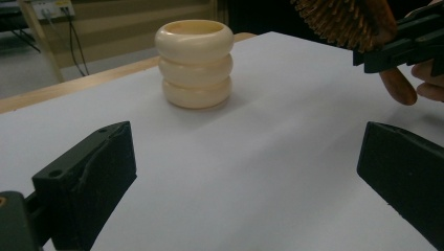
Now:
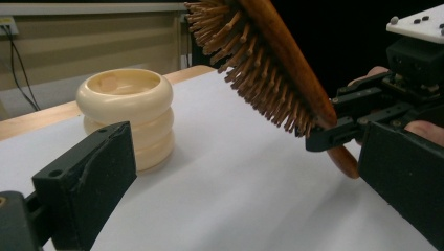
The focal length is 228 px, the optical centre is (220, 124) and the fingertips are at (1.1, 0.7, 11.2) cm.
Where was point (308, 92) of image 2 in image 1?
[373, 3]
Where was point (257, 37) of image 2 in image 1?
out of view
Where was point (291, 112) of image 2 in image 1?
[356, 27]
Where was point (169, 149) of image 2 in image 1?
[227, 93]
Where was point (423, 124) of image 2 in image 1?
out of view
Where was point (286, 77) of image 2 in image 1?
out of view
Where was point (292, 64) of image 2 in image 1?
out of view
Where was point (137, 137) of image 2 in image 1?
[201, 76]
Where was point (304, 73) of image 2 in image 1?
out of view
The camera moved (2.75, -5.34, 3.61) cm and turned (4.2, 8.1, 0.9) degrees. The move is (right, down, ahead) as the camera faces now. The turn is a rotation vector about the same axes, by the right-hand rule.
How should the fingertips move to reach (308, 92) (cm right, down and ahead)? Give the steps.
Same point in image 1: (373, 3)
Lens distortion: small
With the camera's turn undone = (373, 3) rotated by (-4.2, -8.1, -0.9) degrees = (324, 30)
Shift in y = 30 - 92 = -62 px
Pixels from centre = 30 - 124 = -94 px
Depth = (focal length * move down - pixels from centre * move ahead) / shift = (228 * (-5.34) - (-94) * 3.61) / (-62) = (-1217.52 - (-339.34)) / (-62) = -878.18 / (-62) = 14.2 cm
Right of the camera = (x - centre x) * depth / focal length = (308 - 220) * 14.2 / 228 = 5.5 cm
Down from the camera = (y - centre y) * depth / focal length = (92 - 124) * 14.2 / 228 = -2.0 cm
From the fingertips = (right, down, depth) - fingertips = (5.5, -2.0, 14.2) - (1.1, 0.7, 11.2) = (4.4, -2.7, 3.0) cm
Between the fingers? no
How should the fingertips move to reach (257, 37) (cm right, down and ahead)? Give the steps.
Same point in image 1: out of view, so can't triangulate
Estimated depth: about 12.2 cm
Right of the camera = (x - centre x) * depth / focal length = (257 - 220) * 12.2 / 228 = 2.0 cm
Down from the camera = (y - centre y) * depth / focal length = (37 - 124) * 12.2 / 228 = -4.7 cm
From the fingertips = (right, down, depth) - fingertips = (2.0, -4.7, 12.2) - (1.1, 0.7, 11.2) = (0.9, -5.4, 1.0) cm
Between the fingers? no
